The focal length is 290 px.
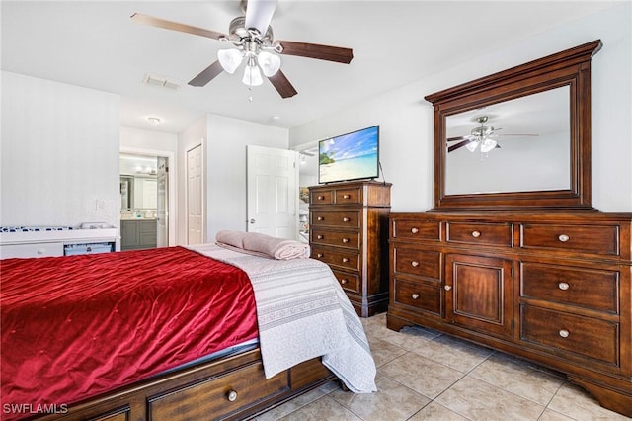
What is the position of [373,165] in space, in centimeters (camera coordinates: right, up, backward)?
(68, 53, -342)

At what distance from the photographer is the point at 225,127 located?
4.33m

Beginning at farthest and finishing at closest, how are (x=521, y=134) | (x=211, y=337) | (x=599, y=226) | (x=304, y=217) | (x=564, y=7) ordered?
(x=304, y=217) > (x=521, y=134) > (x=564, y=7) > (x=599, y=226) > (x=211, y=337)

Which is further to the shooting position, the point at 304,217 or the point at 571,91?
the point at 304,217

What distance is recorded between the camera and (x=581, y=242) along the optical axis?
1740 mm

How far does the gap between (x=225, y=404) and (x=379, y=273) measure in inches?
84.8

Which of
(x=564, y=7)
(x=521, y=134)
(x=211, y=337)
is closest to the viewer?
(x=211, y=337)

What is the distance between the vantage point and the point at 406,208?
10.5 feet

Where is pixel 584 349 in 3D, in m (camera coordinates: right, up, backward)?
(1.58, -0.82, -1.72)

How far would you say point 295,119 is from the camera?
4.49m

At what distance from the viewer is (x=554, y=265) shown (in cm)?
184

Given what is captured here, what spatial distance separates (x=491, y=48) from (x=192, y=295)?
2973 millimetres

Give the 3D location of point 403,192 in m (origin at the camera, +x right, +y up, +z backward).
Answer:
(0.97, 0.20, -3.25)

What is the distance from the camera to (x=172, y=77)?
10.1 ft

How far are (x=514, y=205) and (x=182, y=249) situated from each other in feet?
8.86

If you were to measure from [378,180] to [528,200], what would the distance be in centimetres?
157

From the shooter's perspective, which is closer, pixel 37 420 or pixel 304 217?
pixel 37 420

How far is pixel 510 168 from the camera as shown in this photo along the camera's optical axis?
2436mm

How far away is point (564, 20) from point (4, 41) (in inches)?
173

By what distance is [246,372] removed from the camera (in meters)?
1.41

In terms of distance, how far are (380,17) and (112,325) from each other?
94.5 inches

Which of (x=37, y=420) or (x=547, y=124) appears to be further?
(x=547, y=124)

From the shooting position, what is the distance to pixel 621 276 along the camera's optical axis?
1.60 m
